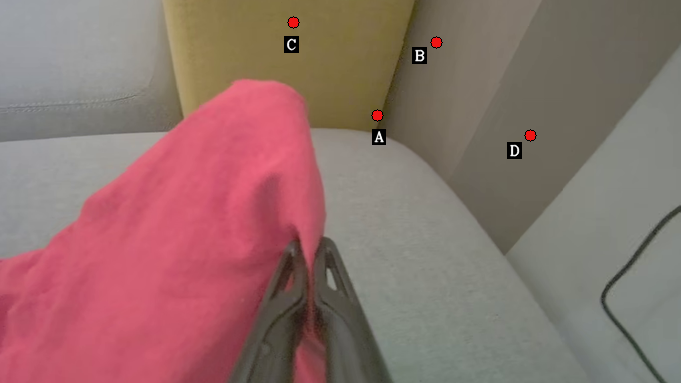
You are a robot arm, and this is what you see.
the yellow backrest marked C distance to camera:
398 millimeters
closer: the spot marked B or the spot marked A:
The spot marked B
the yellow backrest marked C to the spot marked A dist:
203 millimeters
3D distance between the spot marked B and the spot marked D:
161 millimeters
